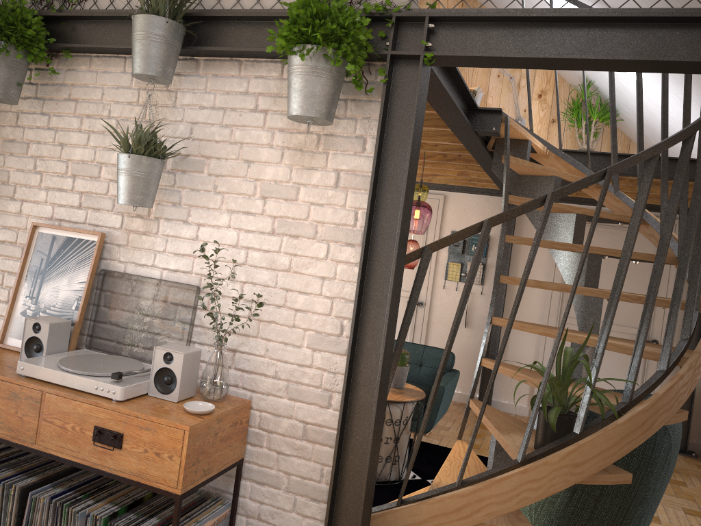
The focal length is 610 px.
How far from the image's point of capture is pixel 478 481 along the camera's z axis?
234 centimetres

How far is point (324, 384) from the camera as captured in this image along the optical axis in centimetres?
236

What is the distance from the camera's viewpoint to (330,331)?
2.36m

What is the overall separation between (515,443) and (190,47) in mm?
2161

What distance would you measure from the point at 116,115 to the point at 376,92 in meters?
1.24

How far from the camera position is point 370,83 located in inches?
92.8

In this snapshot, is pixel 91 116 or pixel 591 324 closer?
pixel 91 116

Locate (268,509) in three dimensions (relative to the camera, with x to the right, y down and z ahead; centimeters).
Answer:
(-33, 108, 241)

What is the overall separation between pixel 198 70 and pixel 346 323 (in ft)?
4.16

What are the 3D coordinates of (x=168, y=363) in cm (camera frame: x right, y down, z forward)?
(-69, 48, 229)

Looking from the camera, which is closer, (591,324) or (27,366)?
(27,366)

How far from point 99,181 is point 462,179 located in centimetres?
400

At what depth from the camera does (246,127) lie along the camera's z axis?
8.31 feet

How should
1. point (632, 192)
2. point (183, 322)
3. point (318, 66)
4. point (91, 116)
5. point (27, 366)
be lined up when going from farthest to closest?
point (632, 192) → point (91, 116) → point (183, 322) → point (27, 366) → point (318, 66)

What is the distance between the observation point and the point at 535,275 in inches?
261

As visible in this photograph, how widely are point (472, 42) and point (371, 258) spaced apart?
87 cm

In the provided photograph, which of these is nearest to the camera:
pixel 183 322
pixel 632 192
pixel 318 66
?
pixel 318 66

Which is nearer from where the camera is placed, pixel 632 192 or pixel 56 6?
pixel 56 6

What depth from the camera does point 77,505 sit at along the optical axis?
2.22m

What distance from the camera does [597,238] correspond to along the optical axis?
6.44m

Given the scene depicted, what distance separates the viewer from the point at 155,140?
2.46 m

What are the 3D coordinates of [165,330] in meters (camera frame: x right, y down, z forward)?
(-0.79, 0.40, 2.58)

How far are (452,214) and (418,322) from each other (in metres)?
1.31
